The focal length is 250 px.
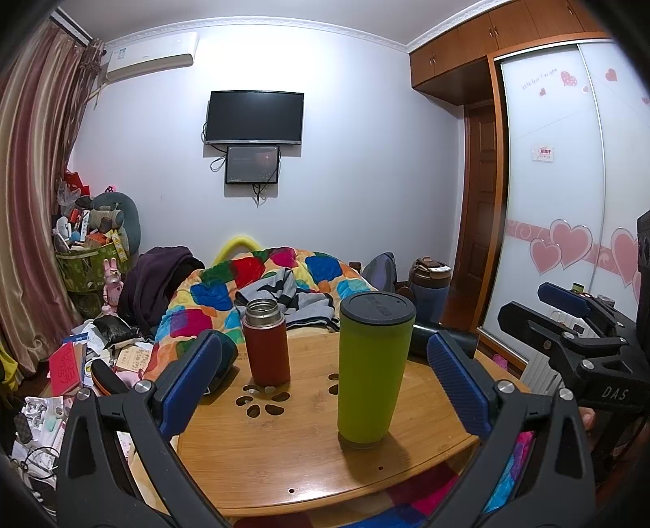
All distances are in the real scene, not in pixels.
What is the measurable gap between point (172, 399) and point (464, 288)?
2.853m

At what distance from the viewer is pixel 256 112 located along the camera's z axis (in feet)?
5.291

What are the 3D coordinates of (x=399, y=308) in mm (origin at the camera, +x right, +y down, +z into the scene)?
(63, 39, 202)

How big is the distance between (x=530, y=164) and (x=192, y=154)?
2.352m

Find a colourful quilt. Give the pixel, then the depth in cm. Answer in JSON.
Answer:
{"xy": [248, 271], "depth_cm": 96.0}

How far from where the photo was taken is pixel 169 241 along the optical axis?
5.690 ft

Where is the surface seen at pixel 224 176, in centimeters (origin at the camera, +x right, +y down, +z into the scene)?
(-78.5, -66.7, 174.3)

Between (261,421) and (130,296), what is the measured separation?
0.786 metres

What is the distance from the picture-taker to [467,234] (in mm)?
2353

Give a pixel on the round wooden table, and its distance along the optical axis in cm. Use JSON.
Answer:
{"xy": [293, 451], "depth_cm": 22.7}

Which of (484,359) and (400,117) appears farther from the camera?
(400,117)

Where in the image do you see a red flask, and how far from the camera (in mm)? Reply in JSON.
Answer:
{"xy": [266, 343], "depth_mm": 317}

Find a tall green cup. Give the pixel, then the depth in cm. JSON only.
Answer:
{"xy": [372, 367], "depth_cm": 19.2}

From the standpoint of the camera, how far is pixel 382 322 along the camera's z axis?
0.182 meters

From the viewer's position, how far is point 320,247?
2.141 meters

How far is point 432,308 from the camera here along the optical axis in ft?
1.429

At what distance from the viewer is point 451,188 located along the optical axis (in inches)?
93.62

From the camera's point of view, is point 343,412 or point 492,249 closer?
point 343,412

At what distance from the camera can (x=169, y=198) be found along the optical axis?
1.644 meters

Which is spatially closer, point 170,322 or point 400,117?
point 170,322

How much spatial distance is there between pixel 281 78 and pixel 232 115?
0.528 metres
